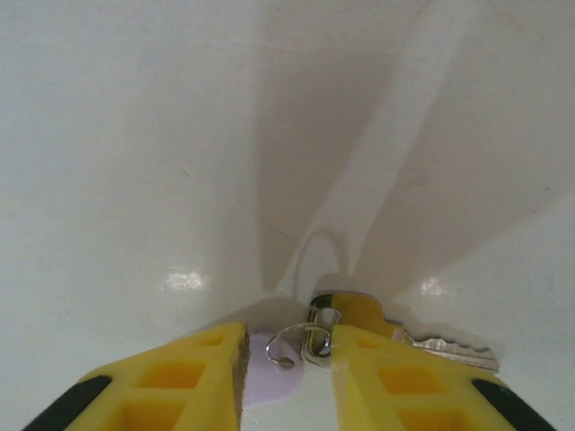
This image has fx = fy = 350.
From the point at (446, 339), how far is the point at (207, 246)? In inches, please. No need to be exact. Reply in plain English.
Straight-line distance, the point at (446, 339) to the point at (207, 246): 3in.

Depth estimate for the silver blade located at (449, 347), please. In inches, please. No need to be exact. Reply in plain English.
The distance between the lens and the silver blade located at (449, 347) is 4in.

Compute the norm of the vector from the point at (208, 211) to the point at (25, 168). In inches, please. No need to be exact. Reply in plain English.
The distance from the point at (208, 211) to the point at (25, 168) is 2in.

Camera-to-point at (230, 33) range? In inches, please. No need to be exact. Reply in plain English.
The depth at the point at (230, 33) is 3in.

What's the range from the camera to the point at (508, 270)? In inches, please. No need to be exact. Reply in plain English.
The z-distance from the camera to the point at (508, 270) is 3in.

